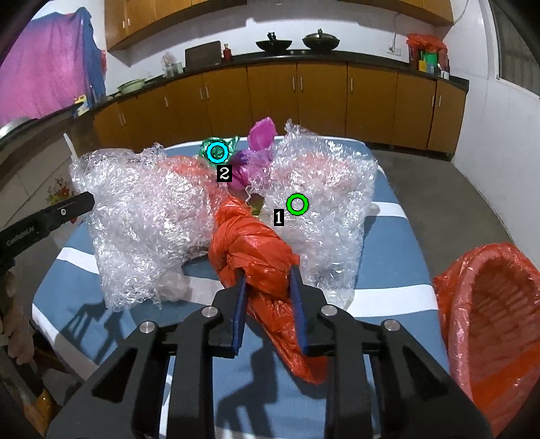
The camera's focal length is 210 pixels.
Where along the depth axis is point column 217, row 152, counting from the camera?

9.3 inches

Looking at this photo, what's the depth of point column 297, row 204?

7.4 inches

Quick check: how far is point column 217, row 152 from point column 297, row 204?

4.7 inches

